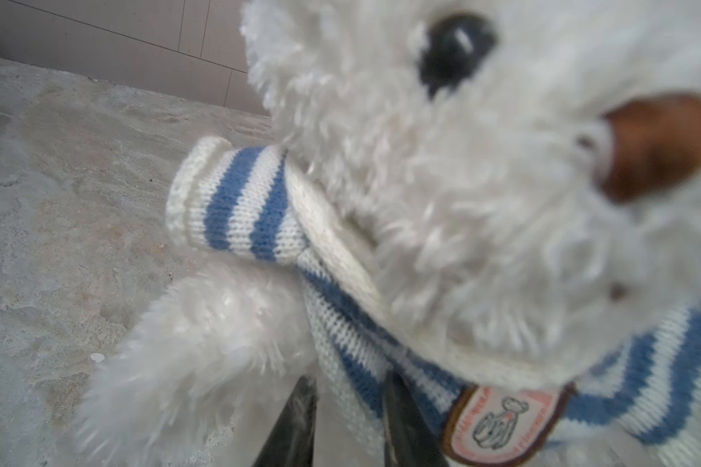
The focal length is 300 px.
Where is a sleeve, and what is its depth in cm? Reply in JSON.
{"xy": [229, 211], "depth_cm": 8.7}
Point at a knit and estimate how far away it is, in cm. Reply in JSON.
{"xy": [668, 389], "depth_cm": 8.7}
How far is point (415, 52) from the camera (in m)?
0.062
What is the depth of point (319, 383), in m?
0.120
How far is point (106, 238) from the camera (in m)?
0.304
